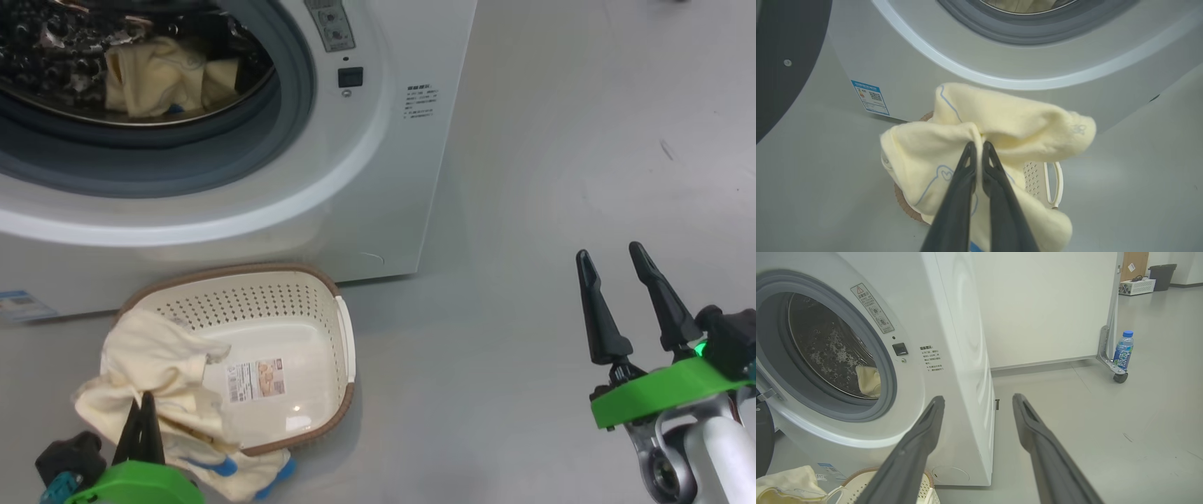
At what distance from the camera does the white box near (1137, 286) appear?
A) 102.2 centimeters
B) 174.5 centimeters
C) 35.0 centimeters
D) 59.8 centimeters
B)
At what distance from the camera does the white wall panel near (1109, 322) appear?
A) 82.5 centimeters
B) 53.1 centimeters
A)
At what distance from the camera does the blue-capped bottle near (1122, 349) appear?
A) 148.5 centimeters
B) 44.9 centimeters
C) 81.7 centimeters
C)
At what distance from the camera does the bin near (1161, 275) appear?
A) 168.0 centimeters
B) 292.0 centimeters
A)
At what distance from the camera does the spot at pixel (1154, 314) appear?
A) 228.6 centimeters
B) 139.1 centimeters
B)
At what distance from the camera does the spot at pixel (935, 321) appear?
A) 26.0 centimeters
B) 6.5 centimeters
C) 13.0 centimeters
A)
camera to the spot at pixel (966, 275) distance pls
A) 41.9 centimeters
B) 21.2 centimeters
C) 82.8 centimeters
A)
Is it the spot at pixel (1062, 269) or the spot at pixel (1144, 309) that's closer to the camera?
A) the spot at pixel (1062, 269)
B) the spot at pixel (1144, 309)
A)
